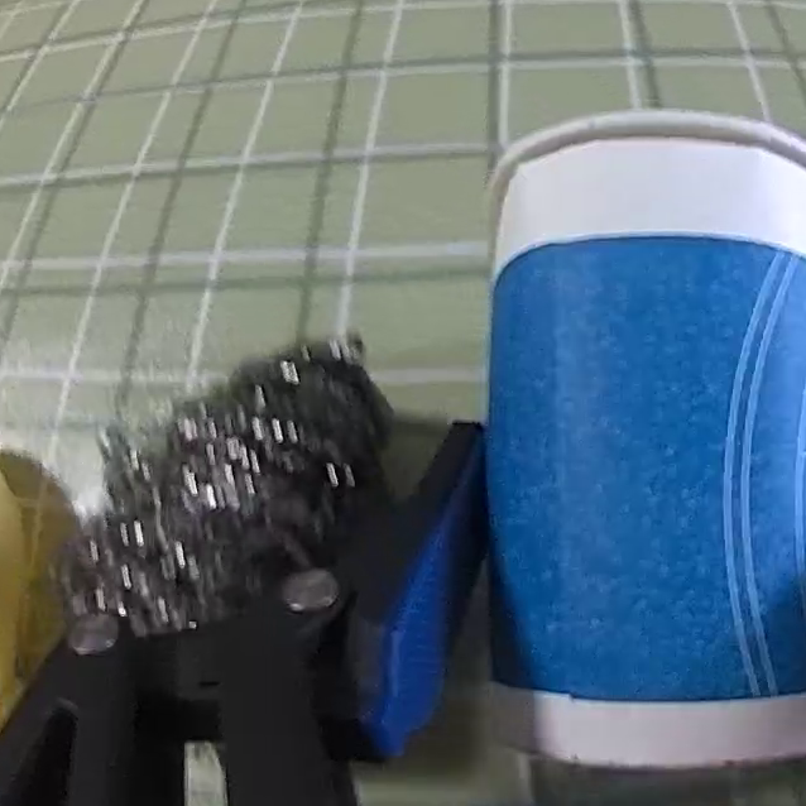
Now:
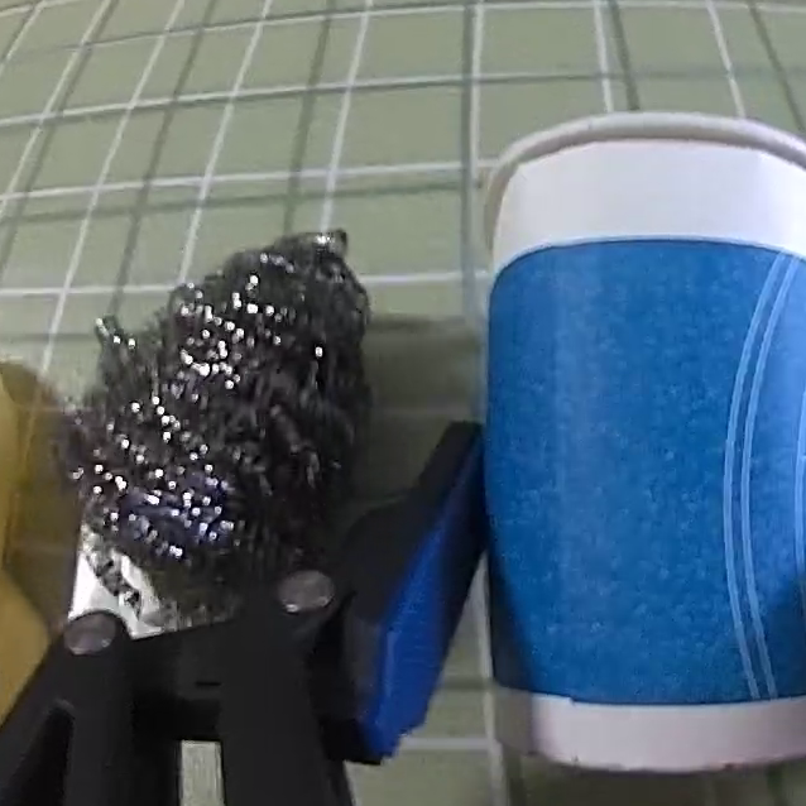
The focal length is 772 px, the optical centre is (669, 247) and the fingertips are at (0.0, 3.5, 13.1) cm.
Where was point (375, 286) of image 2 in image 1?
[397, 381]
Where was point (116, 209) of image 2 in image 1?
[123, 284]
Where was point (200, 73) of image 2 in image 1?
[208, 135]
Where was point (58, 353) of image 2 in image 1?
[65, 436]
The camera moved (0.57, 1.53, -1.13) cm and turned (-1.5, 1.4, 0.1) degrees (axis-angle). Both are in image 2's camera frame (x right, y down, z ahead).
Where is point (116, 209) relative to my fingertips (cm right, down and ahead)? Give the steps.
In image 1: (123, 284)
Lens distortion: too large to triangulate
Depth by eye ≈ 16.2 cm
Right of the camera ≈ -14.2 cm
Down from the camera ≈ -1.0 cm
From the fingertips = (right, down, depth) − fingertips = (-14.2, -1.0, 16.2) − (0.0, 3.5, 13.1) = (-14.2, -4.5, 3.1) cm
Would the fingertips close on that exact spot? no
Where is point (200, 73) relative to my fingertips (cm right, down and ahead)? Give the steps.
In image 1: (208, 135)
Lens distortion: too large to triangulate
Depth by eye ≈ 19.3 cm
Right of the camera ≈ -13.8 cm
Down from the camera ≈ -5.1 cm
From the fingertips = (right, down, depth) − fingertips = (-13.8, -5.1, 19.3) − (0.0, 3.5, 13.1) = (-13.8, -8.6, 6.2) cm
Would the fingertips close on that exact spot? no
